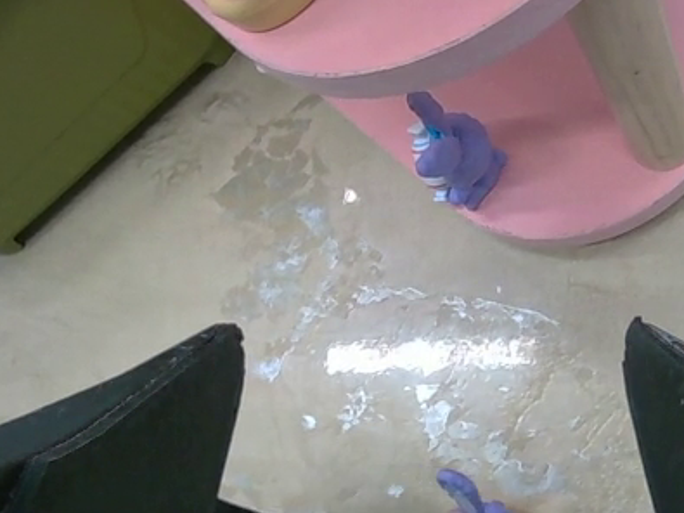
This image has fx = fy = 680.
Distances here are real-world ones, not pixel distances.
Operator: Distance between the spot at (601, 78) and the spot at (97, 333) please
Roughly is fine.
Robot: Roughly 0.42 meters
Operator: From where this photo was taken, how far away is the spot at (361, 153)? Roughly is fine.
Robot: Roughly 0.44 meters
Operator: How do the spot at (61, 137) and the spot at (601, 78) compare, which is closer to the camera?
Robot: The spot at (601, 78)
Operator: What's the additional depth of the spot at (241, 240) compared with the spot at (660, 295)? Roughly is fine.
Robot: Roughly 0.17 meters
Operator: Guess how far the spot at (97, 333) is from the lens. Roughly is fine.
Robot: Roughly 0.54 meters
